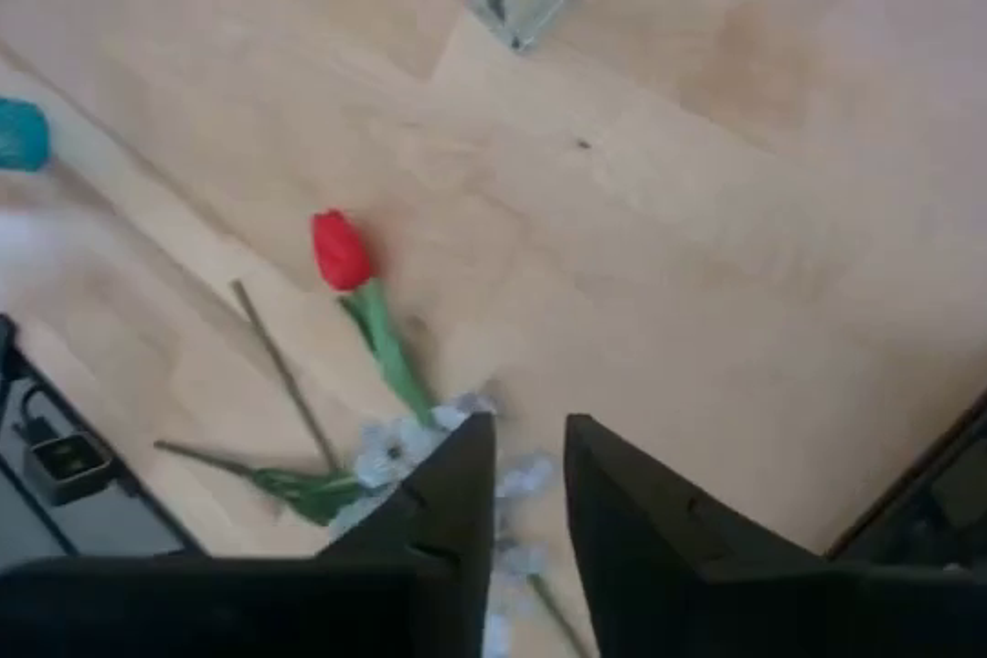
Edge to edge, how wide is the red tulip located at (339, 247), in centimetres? ~2.6 cm.
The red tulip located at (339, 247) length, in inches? ~1.8 in.
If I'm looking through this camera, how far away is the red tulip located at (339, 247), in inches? ~12.4 in.
